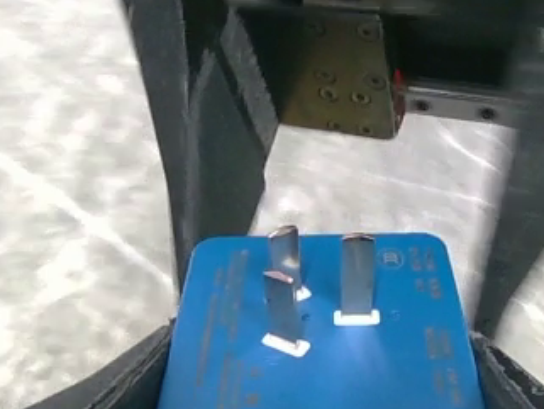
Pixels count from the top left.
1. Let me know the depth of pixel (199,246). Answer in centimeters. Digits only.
15.2
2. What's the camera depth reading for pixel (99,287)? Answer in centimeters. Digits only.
37.7
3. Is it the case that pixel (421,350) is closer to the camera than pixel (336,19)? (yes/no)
yes
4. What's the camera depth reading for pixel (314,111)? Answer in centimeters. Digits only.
18.9
